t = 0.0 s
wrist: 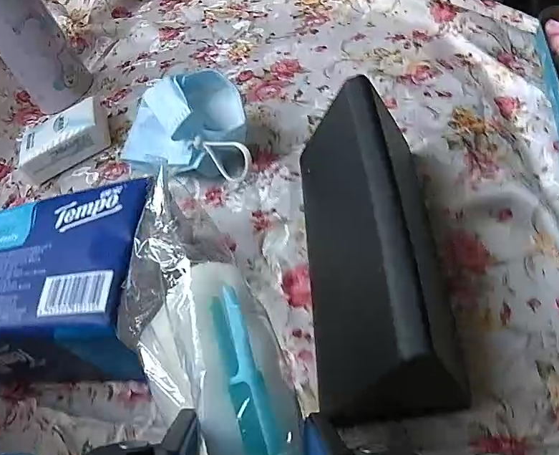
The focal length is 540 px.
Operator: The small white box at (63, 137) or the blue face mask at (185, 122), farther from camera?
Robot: The small white box.
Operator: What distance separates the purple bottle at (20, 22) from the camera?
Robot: 40.0 centimeters.
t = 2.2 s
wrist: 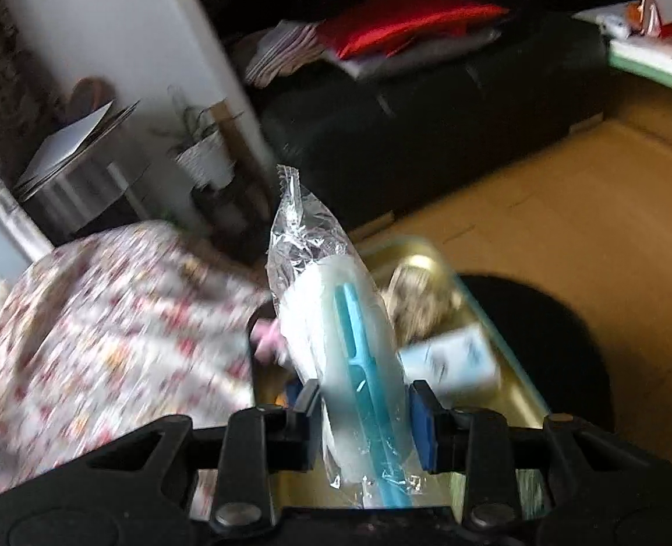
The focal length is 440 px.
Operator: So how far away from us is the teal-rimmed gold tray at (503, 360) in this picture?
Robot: 29.0 centimeters.
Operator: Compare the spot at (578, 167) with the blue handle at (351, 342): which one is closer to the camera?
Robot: The blue handle at (351, 342).
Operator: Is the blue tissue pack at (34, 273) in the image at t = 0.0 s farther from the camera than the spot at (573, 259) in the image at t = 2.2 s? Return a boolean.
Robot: False
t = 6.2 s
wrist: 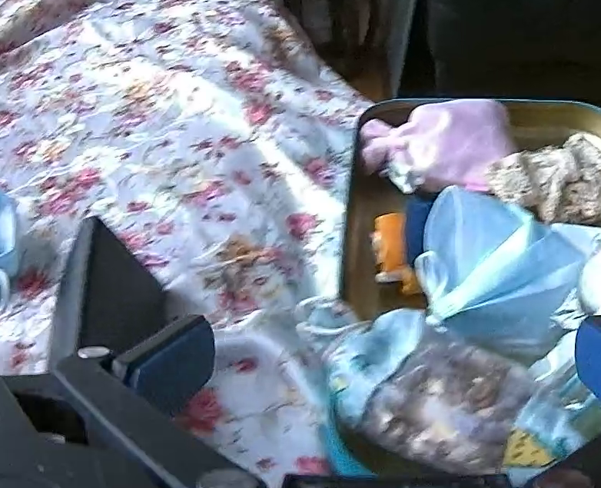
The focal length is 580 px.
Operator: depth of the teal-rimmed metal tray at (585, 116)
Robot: 38.0 centimeters.
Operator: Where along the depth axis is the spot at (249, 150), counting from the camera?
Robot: 41.2 centimeters.
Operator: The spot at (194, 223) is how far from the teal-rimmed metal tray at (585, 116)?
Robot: 28.9 centimeters.
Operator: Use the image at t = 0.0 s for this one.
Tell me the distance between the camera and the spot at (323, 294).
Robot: 23.7 centimeters.
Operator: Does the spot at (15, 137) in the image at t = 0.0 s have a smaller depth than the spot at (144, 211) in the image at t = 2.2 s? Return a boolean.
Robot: True
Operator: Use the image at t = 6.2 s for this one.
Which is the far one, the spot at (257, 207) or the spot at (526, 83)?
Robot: The spot at (526, 83).
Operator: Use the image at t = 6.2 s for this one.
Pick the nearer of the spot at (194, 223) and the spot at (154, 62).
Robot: The spot at (194, 223).
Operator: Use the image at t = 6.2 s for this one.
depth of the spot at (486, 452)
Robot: 19.5 centimeters.
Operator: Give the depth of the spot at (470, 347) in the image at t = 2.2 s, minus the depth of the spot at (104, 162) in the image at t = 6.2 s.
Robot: -10.7 centimeters.
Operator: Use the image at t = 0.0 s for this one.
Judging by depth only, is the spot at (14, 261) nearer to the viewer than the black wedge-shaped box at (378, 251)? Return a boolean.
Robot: False
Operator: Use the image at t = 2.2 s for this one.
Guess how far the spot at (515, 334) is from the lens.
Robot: 40.9 centimeters.
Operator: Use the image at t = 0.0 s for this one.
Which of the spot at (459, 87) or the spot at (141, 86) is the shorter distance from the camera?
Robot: The spot at (459, 87).
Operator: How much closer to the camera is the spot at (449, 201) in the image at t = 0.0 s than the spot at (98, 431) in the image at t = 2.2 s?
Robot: 13.1 centimeters.
